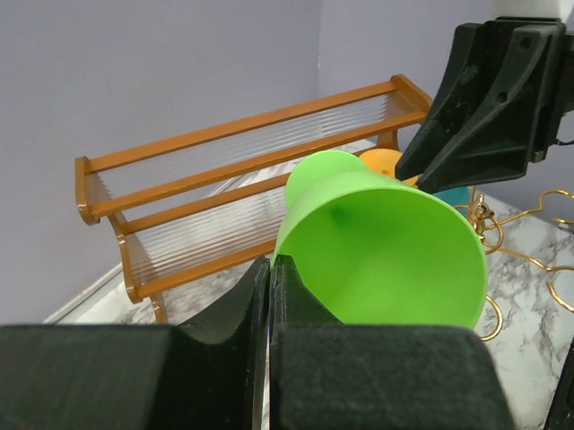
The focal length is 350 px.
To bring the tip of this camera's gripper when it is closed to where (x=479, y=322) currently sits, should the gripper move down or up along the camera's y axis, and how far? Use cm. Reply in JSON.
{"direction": "down", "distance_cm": 16.1}

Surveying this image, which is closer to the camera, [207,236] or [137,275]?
[137,275]

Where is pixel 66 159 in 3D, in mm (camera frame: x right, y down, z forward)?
(-341, -93, 531)

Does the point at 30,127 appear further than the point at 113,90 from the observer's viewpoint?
No

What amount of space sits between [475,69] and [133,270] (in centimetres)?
47.8

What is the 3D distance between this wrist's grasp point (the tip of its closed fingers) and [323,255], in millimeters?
54

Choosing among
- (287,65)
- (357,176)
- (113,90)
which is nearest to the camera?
(357,176)

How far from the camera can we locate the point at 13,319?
1.935 ft

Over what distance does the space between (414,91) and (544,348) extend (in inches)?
18.69

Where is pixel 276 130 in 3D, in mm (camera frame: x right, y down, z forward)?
(-20, -130, 510)

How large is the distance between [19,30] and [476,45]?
497mm

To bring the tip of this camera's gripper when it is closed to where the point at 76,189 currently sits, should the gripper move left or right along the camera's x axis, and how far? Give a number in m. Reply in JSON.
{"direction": "left", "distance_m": 0.244}

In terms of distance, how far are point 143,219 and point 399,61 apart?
0.64 m

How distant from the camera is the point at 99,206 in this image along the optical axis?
16.30 inches

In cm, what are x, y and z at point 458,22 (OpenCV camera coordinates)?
(32.1, -37.5, 66.2)

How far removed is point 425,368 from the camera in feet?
0.10

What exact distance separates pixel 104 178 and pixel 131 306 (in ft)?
0.94

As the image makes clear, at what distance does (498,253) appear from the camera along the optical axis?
69.7cm

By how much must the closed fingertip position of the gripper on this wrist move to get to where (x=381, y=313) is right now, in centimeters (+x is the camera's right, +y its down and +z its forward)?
(5.3, 2.9, 2.6)

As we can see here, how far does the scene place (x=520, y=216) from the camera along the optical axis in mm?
735

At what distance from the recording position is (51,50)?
449 mm

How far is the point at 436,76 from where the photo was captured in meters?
0.75

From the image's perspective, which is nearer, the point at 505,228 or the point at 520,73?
the point at 520,73

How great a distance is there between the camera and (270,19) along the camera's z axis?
0.71m

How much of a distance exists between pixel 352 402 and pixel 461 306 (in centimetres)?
13.3

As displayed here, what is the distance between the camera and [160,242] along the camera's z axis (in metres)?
0.58

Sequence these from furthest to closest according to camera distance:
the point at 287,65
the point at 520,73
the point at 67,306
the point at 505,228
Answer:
the point at 287,65 → the point at 505,228 → the point at 67,306 → the point at 520,73
